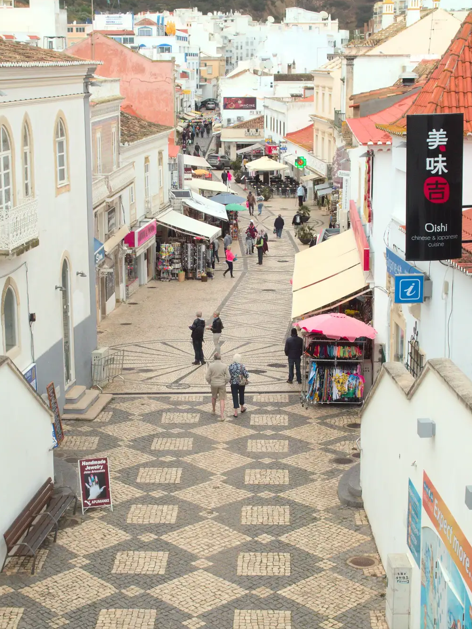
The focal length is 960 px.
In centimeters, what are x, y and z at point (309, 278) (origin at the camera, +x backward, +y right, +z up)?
(-2502, 192, 94)

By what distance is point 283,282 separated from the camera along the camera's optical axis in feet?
118

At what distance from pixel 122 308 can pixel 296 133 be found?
3743cm

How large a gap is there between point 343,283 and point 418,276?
848cm

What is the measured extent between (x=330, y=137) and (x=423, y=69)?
20.1m

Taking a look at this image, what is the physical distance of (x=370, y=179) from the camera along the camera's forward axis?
74.9 ft

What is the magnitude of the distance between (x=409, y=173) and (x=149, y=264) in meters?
24.9

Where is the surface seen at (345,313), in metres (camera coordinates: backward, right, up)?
(-23.35, 2.66, 0.03)

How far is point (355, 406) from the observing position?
20218mm

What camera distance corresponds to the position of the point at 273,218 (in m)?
52.1

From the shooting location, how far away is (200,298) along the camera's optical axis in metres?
32.5

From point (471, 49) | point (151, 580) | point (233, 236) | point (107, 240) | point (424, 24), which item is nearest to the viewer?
point (151, 580)

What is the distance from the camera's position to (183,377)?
2268 cm

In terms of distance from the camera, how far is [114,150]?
30136mm

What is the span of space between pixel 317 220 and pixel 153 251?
52.2 ft

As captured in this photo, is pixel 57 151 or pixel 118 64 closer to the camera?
pixel 57 151

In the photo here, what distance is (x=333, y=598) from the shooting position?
1167 centimetres

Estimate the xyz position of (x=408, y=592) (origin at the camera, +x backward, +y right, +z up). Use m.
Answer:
(-10.59, 1.91, -3.07)

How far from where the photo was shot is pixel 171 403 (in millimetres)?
20553

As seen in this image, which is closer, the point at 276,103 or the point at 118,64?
the point at 118,64

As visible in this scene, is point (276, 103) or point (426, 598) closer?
point (426, 598)

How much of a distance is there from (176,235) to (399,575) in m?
28.7

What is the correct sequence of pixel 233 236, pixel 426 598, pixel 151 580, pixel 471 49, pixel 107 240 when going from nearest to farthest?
pixel 426 598, pixel 151 580, pixel 471 49, pixel 107 240, pixel 233 236
